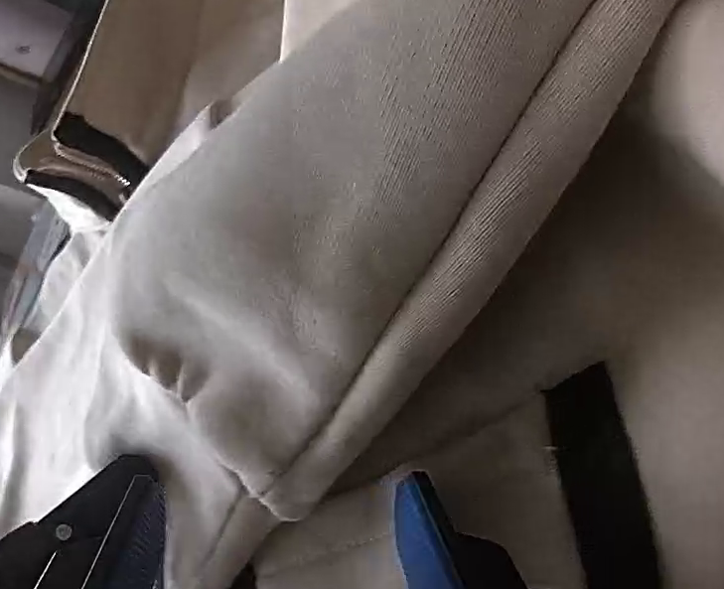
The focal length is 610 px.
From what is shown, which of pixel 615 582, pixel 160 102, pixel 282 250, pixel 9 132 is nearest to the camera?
pixel 615 582

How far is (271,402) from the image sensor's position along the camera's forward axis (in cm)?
12.5

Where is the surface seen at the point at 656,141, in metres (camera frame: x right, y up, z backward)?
(0.055, 0.029, -0.102)

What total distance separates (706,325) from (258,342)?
0.086 metres

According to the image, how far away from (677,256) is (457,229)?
40 millimetres

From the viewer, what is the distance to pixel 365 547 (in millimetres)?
131

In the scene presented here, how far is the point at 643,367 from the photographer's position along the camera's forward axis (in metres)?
0.099

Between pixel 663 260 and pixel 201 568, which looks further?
pixel 201 568

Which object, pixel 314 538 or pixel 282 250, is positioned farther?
pixel 314 538

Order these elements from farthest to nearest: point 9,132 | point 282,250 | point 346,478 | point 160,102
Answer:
point 9,132 > point 160,102 > point 346,478 > point 282,250

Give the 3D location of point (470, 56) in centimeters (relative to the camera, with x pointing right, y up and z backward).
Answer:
(1.9, 4.0, -9.8)

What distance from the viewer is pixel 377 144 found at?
0.107m

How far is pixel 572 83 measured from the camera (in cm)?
9.7

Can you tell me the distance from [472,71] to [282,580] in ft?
0.417

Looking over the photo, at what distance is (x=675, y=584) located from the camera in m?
0.083

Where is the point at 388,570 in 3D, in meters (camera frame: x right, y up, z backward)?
(0.007, -0.060, -0.124)

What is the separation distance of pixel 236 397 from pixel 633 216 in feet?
0.291

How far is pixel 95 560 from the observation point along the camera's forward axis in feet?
0.273

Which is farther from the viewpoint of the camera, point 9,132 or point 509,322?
point 9,132

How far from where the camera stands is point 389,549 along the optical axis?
0.126m

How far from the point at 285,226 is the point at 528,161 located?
1.85 inches

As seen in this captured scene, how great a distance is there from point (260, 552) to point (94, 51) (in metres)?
0.251

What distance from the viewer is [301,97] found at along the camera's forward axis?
0.374 ft
